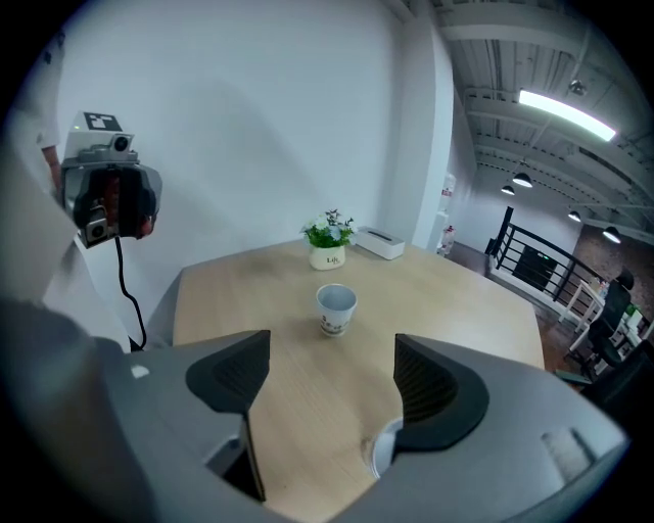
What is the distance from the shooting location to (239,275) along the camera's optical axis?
45.1cm

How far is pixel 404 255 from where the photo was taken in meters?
0.641

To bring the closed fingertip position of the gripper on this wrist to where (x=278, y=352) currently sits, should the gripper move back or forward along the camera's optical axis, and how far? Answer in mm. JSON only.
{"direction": "forward", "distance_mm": 145}

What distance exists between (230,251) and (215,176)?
29.3cm

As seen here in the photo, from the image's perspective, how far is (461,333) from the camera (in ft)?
0.938

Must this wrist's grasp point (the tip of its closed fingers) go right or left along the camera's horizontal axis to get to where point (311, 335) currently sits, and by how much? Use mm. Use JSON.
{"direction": "left", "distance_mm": 28}

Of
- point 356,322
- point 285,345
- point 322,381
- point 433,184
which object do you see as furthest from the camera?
point 433,184

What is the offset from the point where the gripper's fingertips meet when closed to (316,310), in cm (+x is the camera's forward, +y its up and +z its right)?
(24.7, -6.4, -2.2)

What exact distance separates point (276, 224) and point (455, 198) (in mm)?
4498

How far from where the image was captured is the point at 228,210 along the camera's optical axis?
0.504m

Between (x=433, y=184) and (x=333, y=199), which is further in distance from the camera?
(x=433, y=184)

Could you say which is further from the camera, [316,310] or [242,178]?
[242,178]

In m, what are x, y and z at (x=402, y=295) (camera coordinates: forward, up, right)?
(0.412, -0.101, 0.210)

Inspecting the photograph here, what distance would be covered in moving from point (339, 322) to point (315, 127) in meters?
0.763

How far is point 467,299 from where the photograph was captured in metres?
0.391

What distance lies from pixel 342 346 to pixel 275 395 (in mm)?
146

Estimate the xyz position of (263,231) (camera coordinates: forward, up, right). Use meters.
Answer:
(0.624, 0.124, -0.280)

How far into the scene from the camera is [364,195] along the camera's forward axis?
0.918 meters

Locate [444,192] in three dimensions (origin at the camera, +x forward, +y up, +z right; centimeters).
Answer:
(135.5, 73.2, 124.1)

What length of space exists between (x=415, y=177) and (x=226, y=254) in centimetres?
121.3

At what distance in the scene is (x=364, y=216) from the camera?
3.266ft

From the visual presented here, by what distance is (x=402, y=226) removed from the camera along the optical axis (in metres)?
1.107

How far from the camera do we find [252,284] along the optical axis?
16.42 inches

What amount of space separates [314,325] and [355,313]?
0.332ft

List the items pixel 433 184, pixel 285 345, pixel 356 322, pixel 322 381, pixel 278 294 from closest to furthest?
1. pixel 322 381
2. pixel 285 345
3. pixel 356 322
4. pixel 278 294
5. pixel 433 184

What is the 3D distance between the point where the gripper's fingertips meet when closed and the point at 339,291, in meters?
0.198

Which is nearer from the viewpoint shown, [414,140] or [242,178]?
[242,178]
